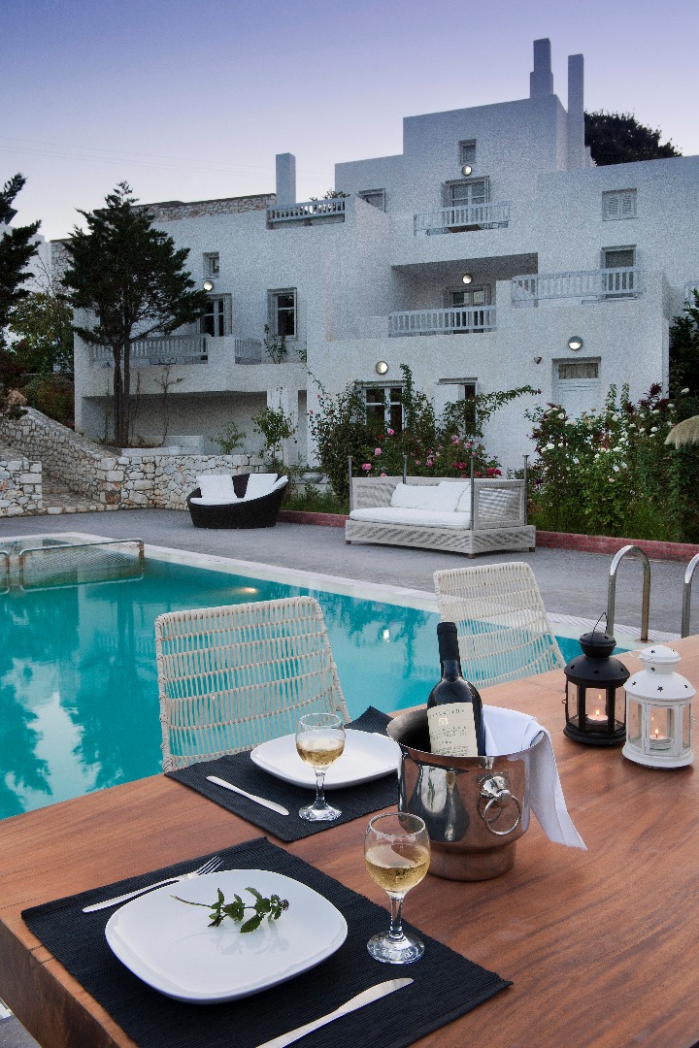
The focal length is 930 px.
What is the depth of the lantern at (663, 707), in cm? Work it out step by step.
Endpoints: (660, 645), (658, 768)
Actual size ≈ 23.0 cm
Size in the image = √((660 - 658)² + (768 - 645)²) = 123 px
Distance from the camera = focal length × actual size / size in the image = 930 × 23.0 / 123 = 173.9 cm
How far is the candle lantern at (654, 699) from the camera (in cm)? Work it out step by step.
Endpoints: (661, 645), (657, 768)
Actual size ≈ 23.0 cm
Size in the image = √((661 - 657)² + (768 - 645)²) = 123 px
Distance from the camera = focal length × actual size / size in the image = 930 × 23.0 / 123 = 173.9 cm
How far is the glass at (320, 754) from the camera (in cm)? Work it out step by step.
Endpoints: (320, 713), (320, 820)
Actual size ≈ 17.2 cm
Size in the image = 820 - 713 = 107 px
Distance from the camera = focal length × actual size / size in the image = 930 × 17.2 / 107 = 149.5 cm
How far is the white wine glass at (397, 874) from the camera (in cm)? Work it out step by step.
Endpoints: (397, 812), (397, 964)
Actual size ≈ 17.8 cm
Size in the image = 964 - 812 = 152 px
Distance from the camera = focal length × actual size / size in the image = 930 × 17.8 / 152 = 108.9 cm
